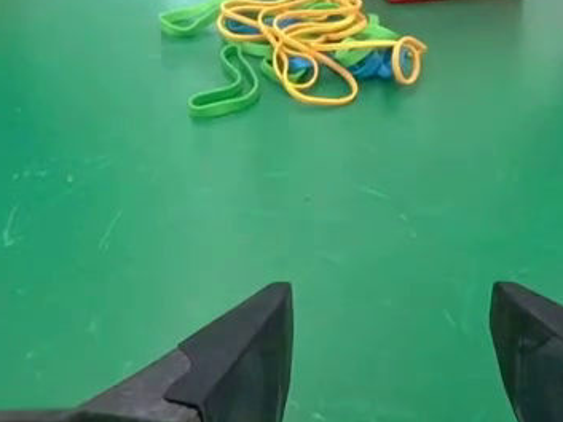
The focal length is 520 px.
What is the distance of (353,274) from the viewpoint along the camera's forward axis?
0.192 meters

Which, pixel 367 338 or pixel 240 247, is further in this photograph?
pixel 240 247

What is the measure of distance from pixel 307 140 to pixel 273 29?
0.288 ft

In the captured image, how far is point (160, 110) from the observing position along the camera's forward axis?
0.889 ft

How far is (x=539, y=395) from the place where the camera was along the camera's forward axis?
0.261 ft

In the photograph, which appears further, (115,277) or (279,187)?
(279,187)

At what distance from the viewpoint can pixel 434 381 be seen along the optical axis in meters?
0.160

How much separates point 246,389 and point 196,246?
0.436 feet

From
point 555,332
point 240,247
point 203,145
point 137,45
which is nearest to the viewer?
point 555,332

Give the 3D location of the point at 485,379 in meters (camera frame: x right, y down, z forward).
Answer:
(0.066, 0.055, 0.160)

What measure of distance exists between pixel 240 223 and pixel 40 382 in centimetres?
8.7

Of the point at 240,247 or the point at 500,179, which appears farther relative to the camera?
the point at 500,179

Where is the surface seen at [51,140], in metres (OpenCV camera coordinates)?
(-0.104, -0.032, 0.251)

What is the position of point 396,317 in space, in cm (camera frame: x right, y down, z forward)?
(4.1, 3.8, 17.8)

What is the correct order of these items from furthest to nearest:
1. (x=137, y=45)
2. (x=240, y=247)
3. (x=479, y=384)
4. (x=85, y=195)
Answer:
(x=137, y=45) → (x=85, y=195) → (x=240, y=247) → (x=479, y=384)

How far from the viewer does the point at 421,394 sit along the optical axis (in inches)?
6.18

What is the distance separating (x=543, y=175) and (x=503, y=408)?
12.7 centimetres

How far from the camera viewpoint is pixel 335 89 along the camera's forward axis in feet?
0.941

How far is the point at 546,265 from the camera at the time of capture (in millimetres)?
195

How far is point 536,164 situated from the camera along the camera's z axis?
241mm

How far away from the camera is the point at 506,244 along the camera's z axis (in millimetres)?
203

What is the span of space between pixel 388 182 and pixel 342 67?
0.088 m

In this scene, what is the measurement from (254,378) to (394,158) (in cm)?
18.4
